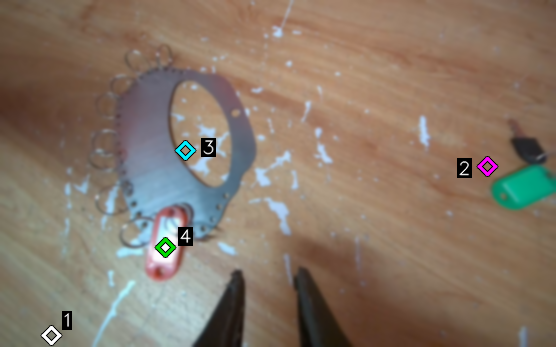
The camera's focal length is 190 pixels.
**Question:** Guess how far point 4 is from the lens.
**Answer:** 14.5 cm from the camera.

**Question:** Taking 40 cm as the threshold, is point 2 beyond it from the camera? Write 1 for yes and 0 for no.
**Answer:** 0

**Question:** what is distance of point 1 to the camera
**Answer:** I'd estimate 13.3 cm.

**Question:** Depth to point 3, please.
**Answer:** About 17.6 cm from the camera.

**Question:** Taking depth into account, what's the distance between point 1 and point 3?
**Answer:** ~14.9 cm

